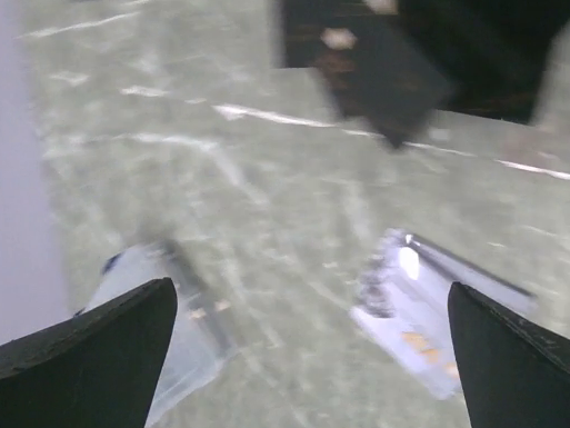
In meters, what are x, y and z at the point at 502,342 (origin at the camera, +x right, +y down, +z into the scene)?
(0.047, 0.028, 0.099)

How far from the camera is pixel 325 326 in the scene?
1.226 ft

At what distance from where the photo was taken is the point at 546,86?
0.768 ft

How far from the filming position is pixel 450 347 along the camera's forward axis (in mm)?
296

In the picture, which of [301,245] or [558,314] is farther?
[301,245]

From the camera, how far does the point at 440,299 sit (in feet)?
0.960

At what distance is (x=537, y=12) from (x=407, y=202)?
0.126 m

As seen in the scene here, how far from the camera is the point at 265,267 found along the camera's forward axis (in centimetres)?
39.6

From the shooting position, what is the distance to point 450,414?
0.324 meters

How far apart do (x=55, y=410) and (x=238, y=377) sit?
393 millimetres

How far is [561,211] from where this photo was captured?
9.67 inches

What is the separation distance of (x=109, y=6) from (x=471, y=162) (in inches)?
12.86

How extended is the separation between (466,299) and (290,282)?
0.261 m

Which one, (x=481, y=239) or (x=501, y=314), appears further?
(x=481, y=239)

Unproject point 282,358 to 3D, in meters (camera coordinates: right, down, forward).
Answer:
(-0.001, 0.126, 0.415)

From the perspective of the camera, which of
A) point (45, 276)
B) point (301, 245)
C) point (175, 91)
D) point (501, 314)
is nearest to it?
point (501, 314)

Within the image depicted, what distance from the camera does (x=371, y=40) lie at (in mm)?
278

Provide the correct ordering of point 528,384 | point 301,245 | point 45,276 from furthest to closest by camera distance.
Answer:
point 45,276 > point 301,245 > point 528,384

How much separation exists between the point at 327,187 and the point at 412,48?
0.111 metres

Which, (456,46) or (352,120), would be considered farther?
(352,120)

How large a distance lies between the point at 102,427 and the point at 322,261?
0.262 metres

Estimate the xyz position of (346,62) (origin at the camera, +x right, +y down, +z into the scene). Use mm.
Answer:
(38, -91, 291)

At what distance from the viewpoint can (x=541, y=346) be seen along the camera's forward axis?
8.8cm
